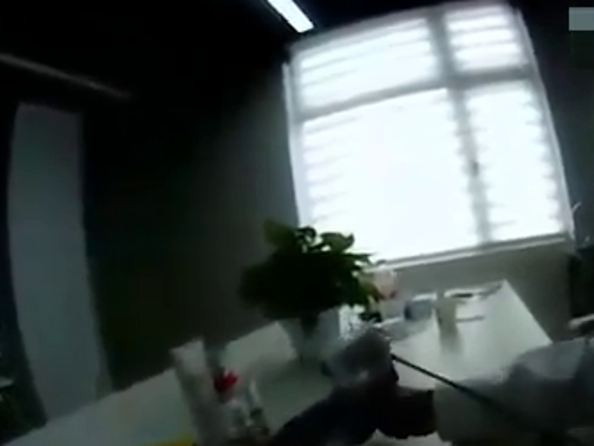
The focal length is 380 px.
What's the camera depth reading for the point at 122,280? A rough figure will do. Don't use digits.
Three hundred twenty centimetres.

How far is the point at 578,88 from where the picture was taken? A rough figure will do. Don't use digits.
One hundred seventy-eight centimetres.

What's the z-distance of the point at 152,348 from the camera? A rough figure will do. Don't use digits.
Three hundred four centimetres.

Does the point at 458,38 sit beyond the 160 centimetres mark from the camera? Yes or no?
Yes.

I'd like to know which is nearer the camera: the point at 539,278 or the point at 441,33.
The point at 539,278.

How far away does the point at 256,287 sit from the point where this was shot? A rough figure will do. Don't use digits.
One hundred three centimetres.

